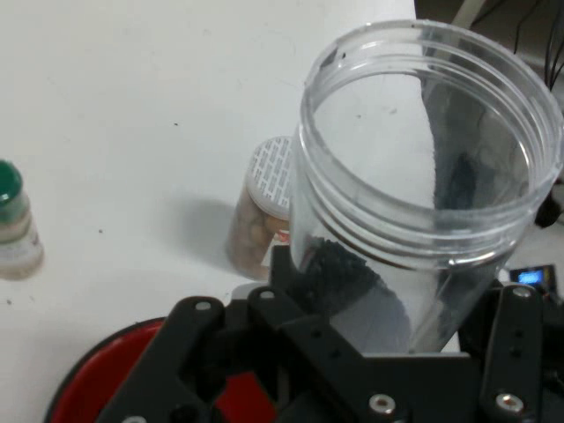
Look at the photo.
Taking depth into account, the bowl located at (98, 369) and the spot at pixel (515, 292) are 0.279m apart.
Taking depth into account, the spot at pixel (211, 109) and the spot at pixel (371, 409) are 0.487m apart.
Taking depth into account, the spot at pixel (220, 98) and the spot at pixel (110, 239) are 0.198m apart.
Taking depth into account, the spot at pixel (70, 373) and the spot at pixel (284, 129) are 0.323m apart.
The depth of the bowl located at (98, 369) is 0.342m.
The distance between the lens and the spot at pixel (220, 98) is 0.561m.
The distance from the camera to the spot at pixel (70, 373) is 0.333m.
